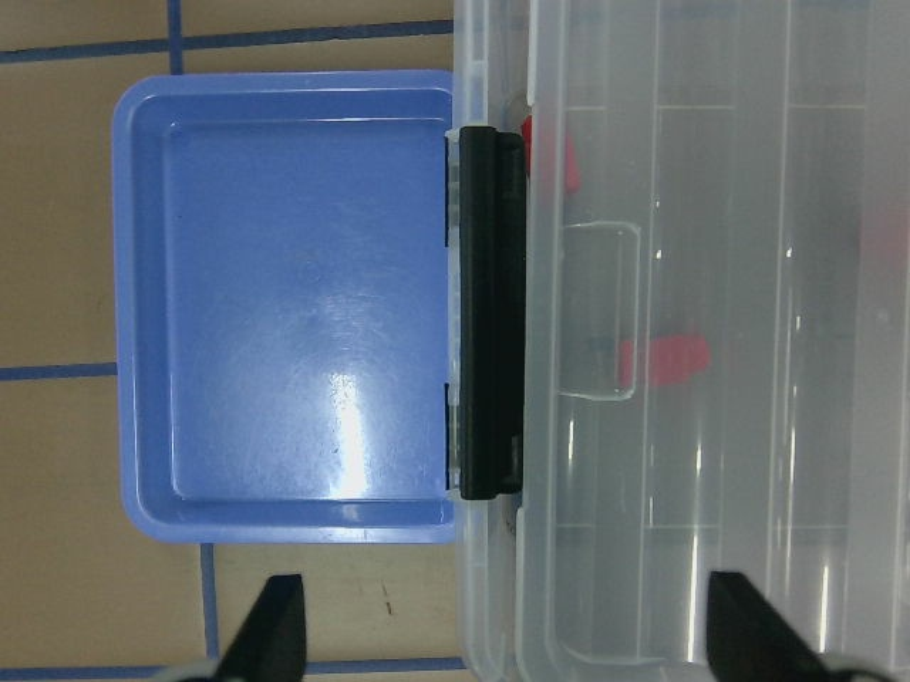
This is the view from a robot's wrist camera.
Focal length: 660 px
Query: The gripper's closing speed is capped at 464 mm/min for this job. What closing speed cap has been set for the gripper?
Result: 464 mm/min
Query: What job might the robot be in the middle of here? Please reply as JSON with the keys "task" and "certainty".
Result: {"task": "possibly handling items between a clear plastic bin and a tray", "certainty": "low"}
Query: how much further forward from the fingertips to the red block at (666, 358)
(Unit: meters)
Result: Approximately 0.170 m
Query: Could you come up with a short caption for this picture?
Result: Blue tray beside a clear plastic bin
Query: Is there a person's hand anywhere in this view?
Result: No, no hand is visible.
